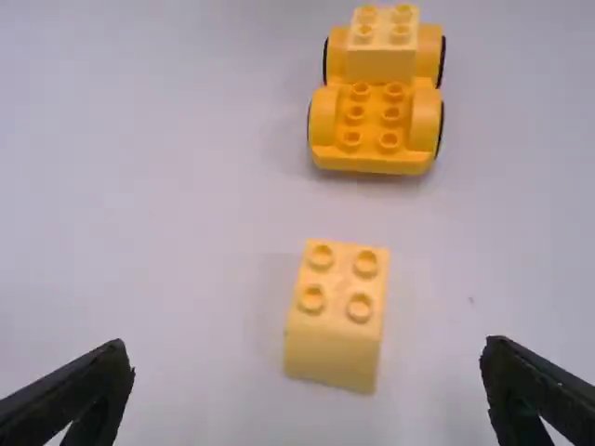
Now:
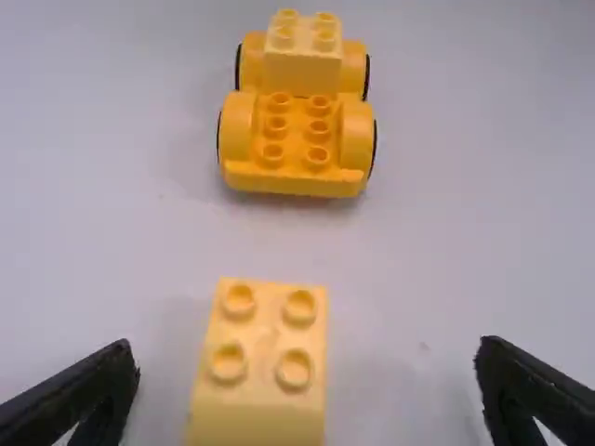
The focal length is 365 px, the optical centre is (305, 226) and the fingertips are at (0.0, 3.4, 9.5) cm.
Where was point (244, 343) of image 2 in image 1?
[324, 285]
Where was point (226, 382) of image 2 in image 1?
[311, 311]
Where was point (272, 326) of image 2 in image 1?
[345, 275]
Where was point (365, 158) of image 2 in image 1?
[431, 141]
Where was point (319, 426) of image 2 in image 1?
[375, 348]
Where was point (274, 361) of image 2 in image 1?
[346, 300]
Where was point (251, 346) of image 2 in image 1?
[329, 288]
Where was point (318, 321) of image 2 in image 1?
[380, 273]
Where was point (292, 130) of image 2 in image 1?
[368, 118]
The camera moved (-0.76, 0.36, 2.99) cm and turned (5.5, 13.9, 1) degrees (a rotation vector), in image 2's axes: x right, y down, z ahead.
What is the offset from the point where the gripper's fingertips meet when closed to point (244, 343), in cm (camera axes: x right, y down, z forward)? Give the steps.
In image 1: (324, 285)
Lens distortion: small
Without the rotation = (324, 285) rotated by (-5.5, -13.9, -1) degrees = (235, 324)
Shift in y = 324 - 343 = -19 px
Pixels from centre = 324 - 226 = 98 px
Depth = (focal length × move down - pixels from centre × move ahead) / shift = (365 × 0.36 - 98 × 2.99) / (-19) = (131.4 - 293.02) / (-19) = -161.62 / (-19) = 8.5 cm
Right of the camera = (x - centre x) × depth / focal length = (244 - 305) × 8.5 / 365 = -1.4 cm
Down from the camera = (y - centre y) × depth / focal length = (343 - 226) × 8.5 / 365 = 2.7 cm
Offset = (right, down, depth) - fingertips = (-1.4, 2.7, 8.5) - (0.0, 3.4, 9.5) = (-1.4, -0.7, -1.0) cm
Would closing now pinch that exact spot? maybe
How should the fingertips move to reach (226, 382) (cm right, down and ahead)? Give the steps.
In image 1: (311, 311)
Lens distortion: small, but the parallax is too slight for a reliable depth
Depth ≈ 8.3 cm
Right of the camera = (x - centre x) × depth / focal length = (226 - 305) × 8.3 / 365 = -1.8 cm
Down from the camera = (y - centre y) × depth / focal length = (382 - 226) × 8.3 / 365 = 3.5 cm
Offset = (right, down, depth) - fingertips = (-1.8, 3.5, 8.3) - (0.0, 3.4, 9.5) = (-1.8, 0.1, -1.2) cm
Would closing now pinch that exact spot? yes
